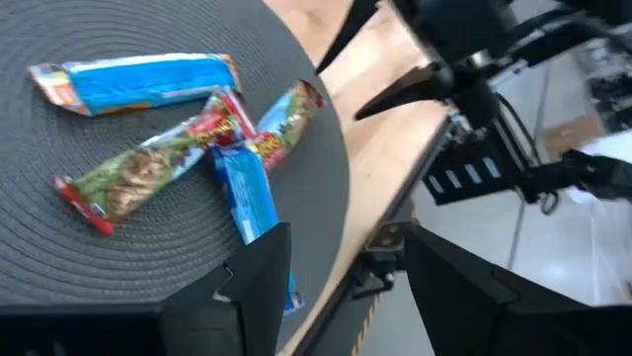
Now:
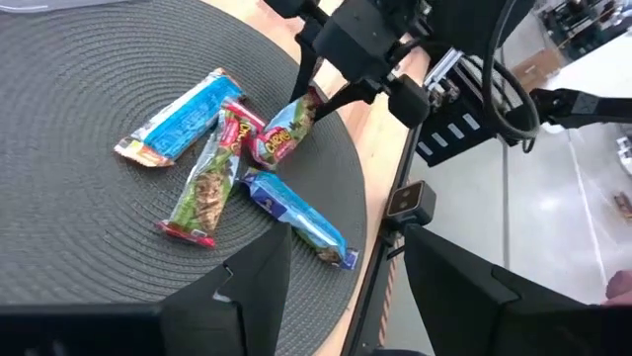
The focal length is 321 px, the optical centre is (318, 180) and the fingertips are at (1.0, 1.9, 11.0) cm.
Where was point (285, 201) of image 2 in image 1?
[245, 195]
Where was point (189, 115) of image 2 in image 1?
[150, 73]
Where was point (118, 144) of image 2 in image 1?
[38, 66]
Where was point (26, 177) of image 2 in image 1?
out of view
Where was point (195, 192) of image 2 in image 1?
[123, 163]
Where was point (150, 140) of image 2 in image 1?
[78, 77]
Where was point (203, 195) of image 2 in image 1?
[132, 171]
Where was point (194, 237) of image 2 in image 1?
[89, 213]
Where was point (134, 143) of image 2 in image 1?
[60, 74]
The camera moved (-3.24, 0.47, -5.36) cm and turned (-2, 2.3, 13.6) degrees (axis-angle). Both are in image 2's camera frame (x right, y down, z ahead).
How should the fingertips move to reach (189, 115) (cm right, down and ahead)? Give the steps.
In image 1: (150, 73)
Lens distortion: small
Corrected for the turn = (150, 73) rotated by (2, -2.3, -13.6) degrees = (109, 104)
Shift in x = 109 - 189 = -80 px
Pixels from centre = 109 - 318 = -209 px
Depth = (focal length × move right - pixels from centre × move ahead) / shift = (321 × (-3.24) - (-209) × (-5.36)) / (-80) = (-1040.04 - 1120.24) / (-80) = -2160.28 / (-80) = 27.0 cm
Right of the camera ≈ -11.0 cm
Down from the camera ≈ -5.5 cm
From the fingertips = (right, down, depth) - fingertips = (-11.0, -5.5, 27.0) - (1.0, 1.9, 11.0) = (-12.0, -7.4, 16.0) cm
Would the fingertips close on that exact spot? no
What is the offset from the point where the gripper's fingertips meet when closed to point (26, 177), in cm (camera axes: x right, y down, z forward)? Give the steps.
In image 1: out of view, so can't triangulate
Depth by eye ≈ 19.8 cm
Right of the camera ≈ -18.3 cm
Down from the camera ≈ -0.2 cm
From the fingertips = (right, down, depth) - fingertips = (-18.3, -0.2, 19.8) - (1.0, 1.9, 11.0) = (-19.3, -2.1, 8.8) cm
Would the fingertips close on that exact spot? no
